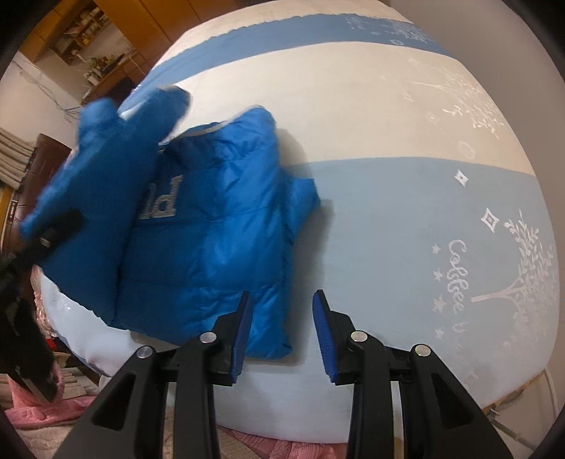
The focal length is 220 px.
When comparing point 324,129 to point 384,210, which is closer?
point 384,210

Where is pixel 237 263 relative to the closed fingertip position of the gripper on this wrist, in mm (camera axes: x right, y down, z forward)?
(-40, -17, 52)

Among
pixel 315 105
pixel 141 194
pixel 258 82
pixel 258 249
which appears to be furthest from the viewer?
pixel 258 82

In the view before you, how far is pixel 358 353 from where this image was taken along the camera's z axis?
6.8 centimetres

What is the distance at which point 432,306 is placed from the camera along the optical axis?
0.560ft

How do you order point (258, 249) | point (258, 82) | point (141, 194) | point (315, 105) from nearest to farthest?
point (258, 249)
point (141, 194)
point (315, 105)
point (258, 82)

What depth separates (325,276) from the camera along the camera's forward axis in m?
0.207

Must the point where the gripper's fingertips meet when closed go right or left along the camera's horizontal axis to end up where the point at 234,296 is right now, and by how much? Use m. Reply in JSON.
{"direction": "left", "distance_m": 0.044}

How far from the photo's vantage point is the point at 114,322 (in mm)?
199

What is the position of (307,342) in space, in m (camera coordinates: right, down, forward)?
(0.024, 0.099, 0.194)

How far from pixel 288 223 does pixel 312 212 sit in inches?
1.58

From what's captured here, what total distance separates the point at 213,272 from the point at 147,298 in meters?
0.090

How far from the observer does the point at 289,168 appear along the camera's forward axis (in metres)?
0.249

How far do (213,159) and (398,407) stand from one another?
335mm

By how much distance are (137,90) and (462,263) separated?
3.009ft

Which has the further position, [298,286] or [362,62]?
[362,62]

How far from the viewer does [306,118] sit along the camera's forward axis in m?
0.264

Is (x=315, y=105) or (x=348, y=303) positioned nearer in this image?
(x=348, y=303)

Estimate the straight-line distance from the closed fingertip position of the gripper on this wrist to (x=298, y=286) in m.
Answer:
0.083

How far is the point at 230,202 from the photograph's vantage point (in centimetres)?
20.4

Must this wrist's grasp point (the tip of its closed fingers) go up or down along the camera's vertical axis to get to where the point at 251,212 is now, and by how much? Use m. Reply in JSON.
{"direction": "up", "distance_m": 0.062}

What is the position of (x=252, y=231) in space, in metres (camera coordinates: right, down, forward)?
(-0.026, -0.008, 0.186)

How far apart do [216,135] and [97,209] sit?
15.9 cm

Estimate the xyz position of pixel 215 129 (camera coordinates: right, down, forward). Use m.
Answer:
(-0.083, -0.137, 0.234)

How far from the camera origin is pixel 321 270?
0.209 m

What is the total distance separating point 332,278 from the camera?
205 mm

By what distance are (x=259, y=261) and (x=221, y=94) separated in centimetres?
34.0
